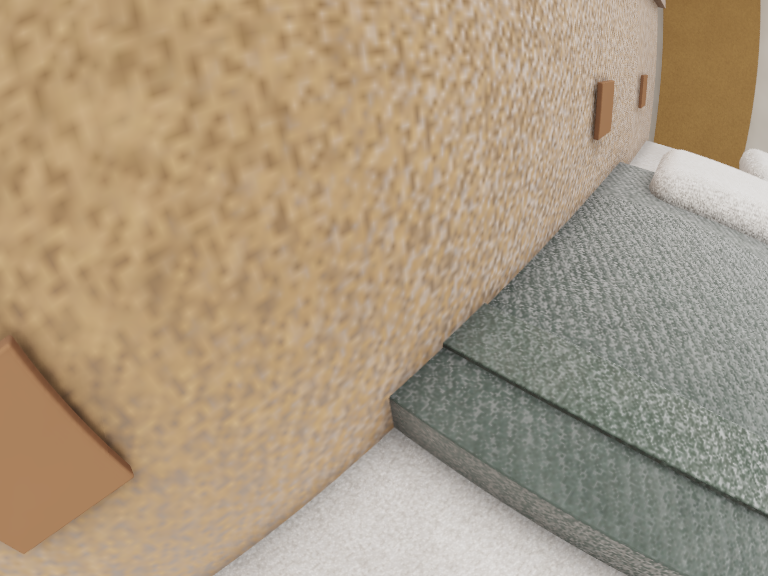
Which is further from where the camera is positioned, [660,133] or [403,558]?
[660,133]

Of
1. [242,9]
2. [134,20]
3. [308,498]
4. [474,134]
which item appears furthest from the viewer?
[308,498]

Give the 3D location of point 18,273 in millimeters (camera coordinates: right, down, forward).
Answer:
(-143, -6, 96)

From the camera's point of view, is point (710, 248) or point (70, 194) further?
point (710, 248)

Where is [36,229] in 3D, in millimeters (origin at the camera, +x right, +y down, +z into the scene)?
(-133, -22, 97)

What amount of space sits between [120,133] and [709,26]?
346.3 centimetres

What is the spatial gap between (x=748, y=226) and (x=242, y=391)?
33.38 inches

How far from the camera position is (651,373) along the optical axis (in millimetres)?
303

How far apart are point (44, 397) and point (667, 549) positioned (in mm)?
388

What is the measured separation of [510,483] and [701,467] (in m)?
0.174

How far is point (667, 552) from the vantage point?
0.554 ft

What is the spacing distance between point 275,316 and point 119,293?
0.295 feet

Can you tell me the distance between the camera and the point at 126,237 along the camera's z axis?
0.128 meters

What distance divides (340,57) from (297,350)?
173 mm

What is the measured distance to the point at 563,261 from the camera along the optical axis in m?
0.469

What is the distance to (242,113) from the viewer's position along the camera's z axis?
14.6 centimetres

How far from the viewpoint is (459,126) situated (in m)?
0.261

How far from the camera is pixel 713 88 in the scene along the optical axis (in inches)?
69.60

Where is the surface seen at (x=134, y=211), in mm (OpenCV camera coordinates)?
(-103, -31, 127)

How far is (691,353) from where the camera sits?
12.16 inches

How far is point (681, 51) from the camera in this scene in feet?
5.929

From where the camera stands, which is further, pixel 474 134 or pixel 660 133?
pixel 660 133

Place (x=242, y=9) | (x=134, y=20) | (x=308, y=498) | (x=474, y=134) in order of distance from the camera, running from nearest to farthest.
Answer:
(x=134, y=20)
(x=242, y=9)
(x=474, y=134)
(x=308, y=498)
